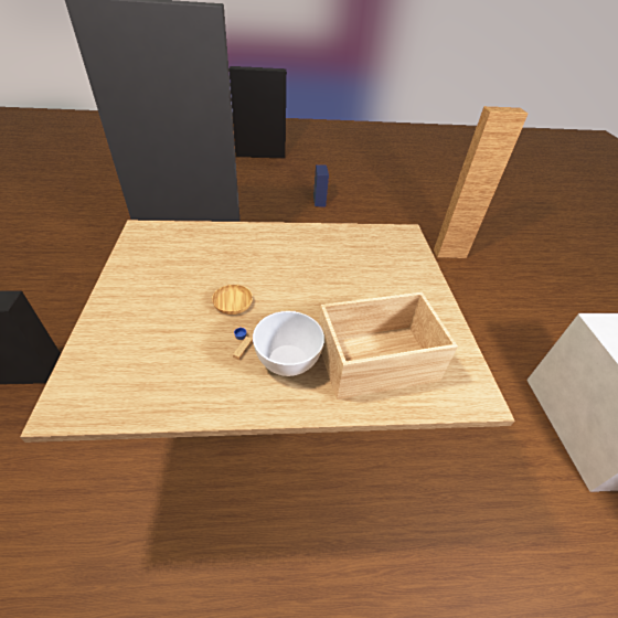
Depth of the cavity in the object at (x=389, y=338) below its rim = 14 cm
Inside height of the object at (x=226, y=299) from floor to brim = 2 cm
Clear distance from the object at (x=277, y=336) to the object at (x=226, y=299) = 14 cm
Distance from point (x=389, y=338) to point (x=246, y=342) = 43 cm
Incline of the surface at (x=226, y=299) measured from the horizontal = 1 deg
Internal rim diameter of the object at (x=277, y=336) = 18 cm
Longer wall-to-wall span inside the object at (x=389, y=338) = 29 cm
